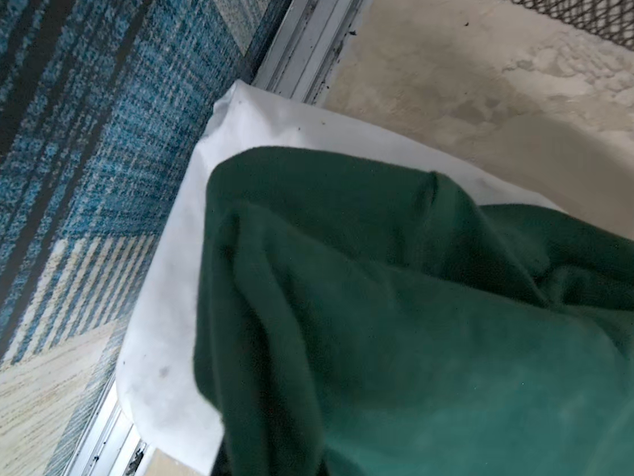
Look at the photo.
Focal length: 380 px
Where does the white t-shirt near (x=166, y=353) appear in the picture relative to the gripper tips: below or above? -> Above
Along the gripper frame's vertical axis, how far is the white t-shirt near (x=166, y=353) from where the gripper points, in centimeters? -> Down: 8.8 centimeters
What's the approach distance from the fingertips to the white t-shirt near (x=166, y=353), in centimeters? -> 11.0 centimeters
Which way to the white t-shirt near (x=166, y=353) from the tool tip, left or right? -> Left
